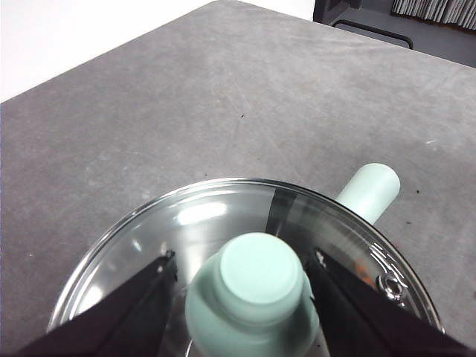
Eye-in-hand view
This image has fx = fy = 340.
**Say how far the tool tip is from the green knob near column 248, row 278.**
I estimate 2cm.

